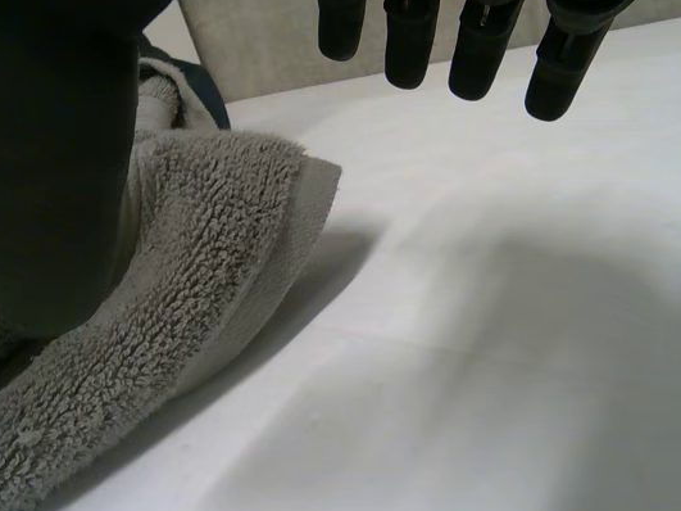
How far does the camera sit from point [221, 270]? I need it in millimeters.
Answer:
176 mm
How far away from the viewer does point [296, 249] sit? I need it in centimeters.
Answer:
19.8 cm
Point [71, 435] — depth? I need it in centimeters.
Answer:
15.6 cm
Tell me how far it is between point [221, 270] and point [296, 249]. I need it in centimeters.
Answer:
3.4 cm
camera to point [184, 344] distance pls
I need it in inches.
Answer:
6.7 in
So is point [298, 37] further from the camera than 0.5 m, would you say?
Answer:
yes
